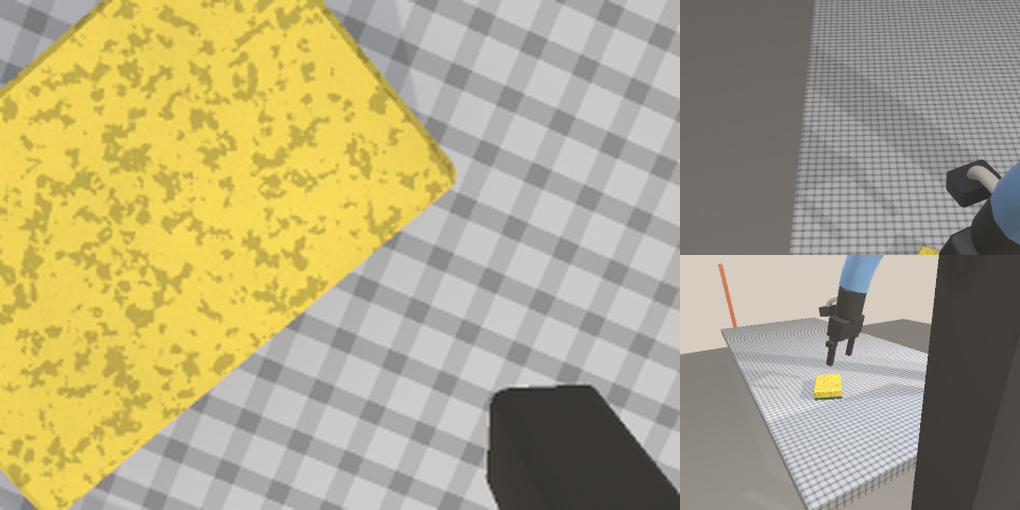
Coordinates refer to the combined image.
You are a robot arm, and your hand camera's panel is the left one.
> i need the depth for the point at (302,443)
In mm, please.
204mm
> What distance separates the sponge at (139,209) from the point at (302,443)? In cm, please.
7.0cm
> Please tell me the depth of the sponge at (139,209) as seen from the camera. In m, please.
0.173m
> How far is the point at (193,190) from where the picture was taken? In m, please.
0.174m
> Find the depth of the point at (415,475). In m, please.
0.206m
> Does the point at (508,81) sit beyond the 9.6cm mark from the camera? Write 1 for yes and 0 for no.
1
